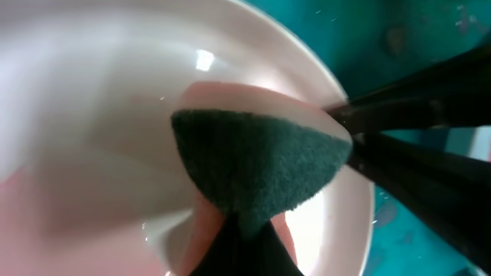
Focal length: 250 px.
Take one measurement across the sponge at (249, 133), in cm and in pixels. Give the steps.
Real size ≈ 5.5 cm
Endpoints: (207, 83), (305, 199)
Apparent size = √((305 - 207)² + (199 - 83)²) = 152 px
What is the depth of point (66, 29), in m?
0.08
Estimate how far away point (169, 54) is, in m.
0.09
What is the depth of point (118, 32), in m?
0.09
